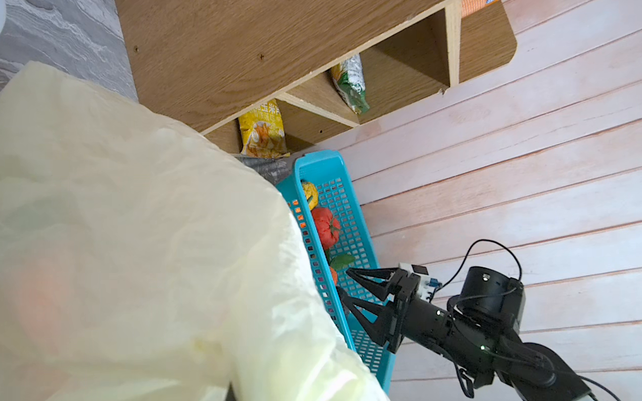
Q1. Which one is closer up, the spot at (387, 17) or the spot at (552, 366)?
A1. The spot at (387, 17).

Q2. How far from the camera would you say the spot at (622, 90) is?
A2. Roughly 24.5 inches.

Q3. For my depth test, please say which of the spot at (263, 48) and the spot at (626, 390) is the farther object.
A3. The spot at (626, 390).

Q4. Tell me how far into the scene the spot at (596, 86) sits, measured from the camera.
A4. Roughly 24.8 inches.

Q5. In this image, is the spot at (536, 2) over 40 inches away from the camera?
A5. No.

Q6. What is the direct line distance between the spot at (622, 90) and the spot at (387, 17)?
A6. Roughly 21.0 inches.

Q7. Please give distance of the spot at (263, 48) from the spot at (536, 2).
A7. Roughly 21.6 inches.

